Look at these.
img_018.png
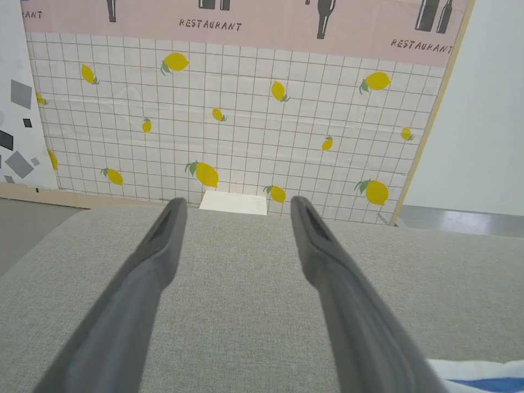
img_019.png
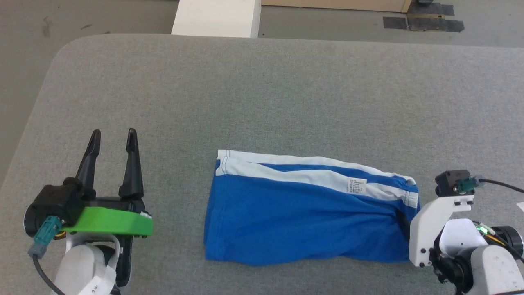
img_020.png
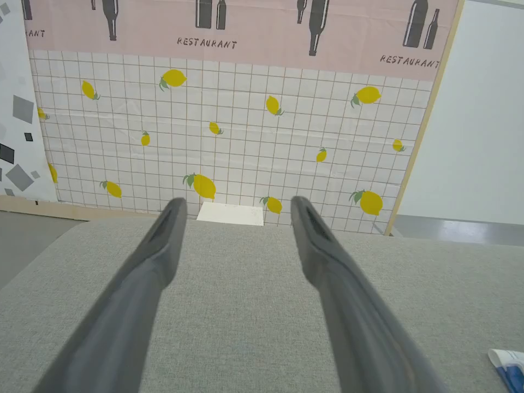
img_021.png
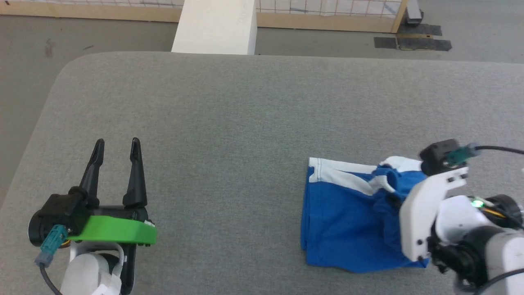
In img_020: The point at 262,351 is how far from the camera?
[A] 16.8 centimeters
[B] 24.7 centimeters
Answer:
[B] 24.7 centimeters
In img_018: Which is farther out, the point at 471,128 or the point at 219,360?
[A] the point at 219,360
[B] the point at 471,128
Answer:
[B] the point at 471,128
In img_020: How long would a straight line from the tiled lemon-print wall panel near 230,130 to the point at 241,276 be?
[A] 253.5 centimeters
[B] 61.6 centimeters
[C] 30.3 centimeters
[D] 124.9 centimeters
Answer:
[B] 61.6 centimeters
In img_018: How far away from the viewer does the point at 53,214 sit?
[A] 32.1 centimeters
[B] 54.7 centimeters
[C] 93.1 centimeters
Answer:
[C] 93.1 centimeters
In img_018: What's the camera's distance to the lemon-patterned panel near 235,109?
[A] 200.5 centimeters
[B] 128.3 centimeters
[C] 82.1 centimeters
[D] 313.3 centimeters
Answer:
[C] 82.1 centimeters
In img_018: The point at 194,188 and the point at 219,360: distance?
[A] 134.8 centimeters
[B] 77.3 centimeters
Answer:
[B] 77.3 centimeters
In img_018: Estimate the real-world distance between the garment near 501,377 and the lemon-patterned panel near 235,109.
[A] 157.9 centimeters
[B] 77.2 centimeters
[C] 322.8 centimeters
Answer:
[B] 77.2 centimeters
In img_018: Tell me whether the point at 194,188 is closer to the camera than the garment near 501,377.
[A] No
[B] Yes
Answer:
[A] No
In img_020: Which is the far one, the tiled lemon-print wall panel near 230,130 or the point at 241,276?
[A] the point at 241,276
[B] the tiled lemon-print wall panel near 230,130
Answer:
[B] the tiled lemon-print wall panel near 230,130
